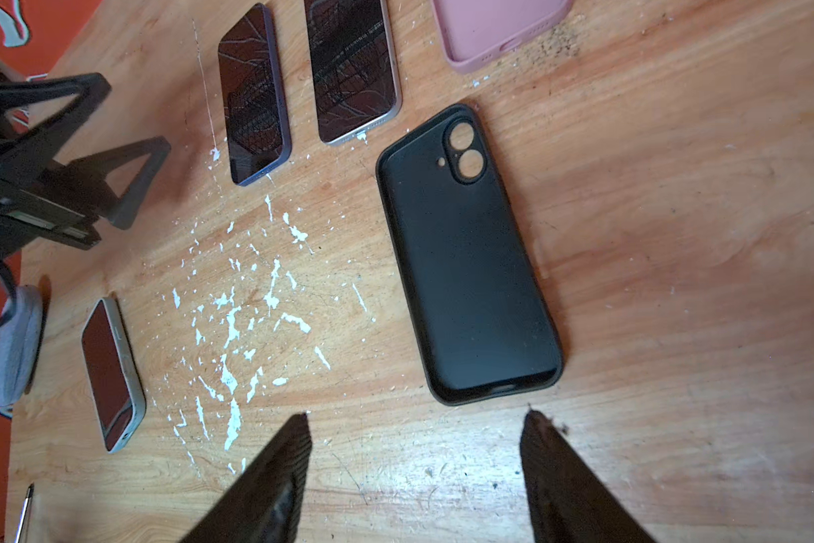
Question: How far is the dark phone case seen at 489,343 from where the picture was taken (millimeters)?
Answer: The dark phone case seen at 489,343 sits 180 mm from the camera.

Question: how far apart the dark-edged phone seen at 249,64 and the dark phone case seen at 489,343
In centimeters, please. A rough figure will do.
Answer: distance from the dark-edged phone seen at 249,64 to the dark phone case seen at 489,343 is roughly 30 cm

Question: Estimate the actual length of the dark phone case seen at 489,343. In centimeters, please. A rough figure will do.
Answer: The real-world length of the dark phone case seen at 489,343 comes to approximately 15 cm.

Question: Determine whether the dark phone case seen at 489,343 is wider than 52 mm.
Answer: Yes

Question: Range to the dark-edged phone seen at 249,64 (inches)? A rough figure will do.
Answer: The range from the camera to the dark-edged phone seen at 249,64 is 12 in.

